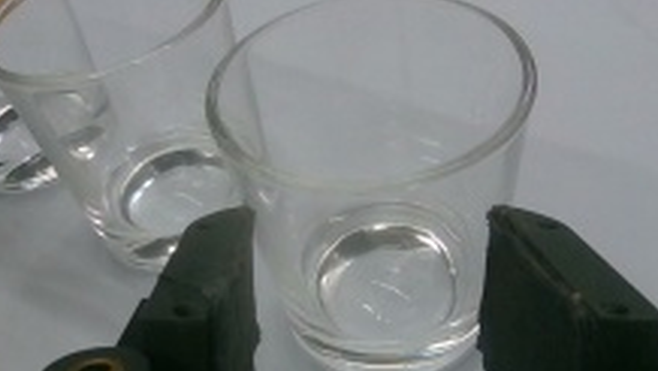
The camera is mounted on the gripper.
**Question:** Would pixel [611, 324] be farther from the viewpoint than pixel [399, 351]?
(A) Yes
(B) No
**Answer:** (B) No

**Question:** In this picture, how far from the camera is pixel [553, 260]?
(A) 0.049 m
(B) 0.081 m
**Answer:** (B) 0.081 m

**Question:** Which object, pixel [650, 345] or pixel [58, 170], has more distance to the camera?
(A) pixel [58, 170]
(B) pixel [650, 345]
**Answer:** (A) pixel [58, 170]

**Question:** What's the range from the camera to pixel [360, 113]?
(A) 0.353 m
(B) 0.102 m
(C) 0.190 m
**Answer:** (C) 0.190 m

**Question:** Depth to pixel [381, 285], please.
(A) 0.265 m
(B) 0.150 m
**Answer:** (B) 0.150 m

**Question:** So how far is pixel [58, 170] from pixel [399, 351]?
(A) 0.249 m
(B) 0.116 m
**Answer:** (B) 0.116 m

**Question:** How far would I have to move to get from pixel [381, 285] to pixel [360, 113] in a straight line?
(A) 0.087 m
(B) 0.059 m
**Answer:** (B) 0.059 m

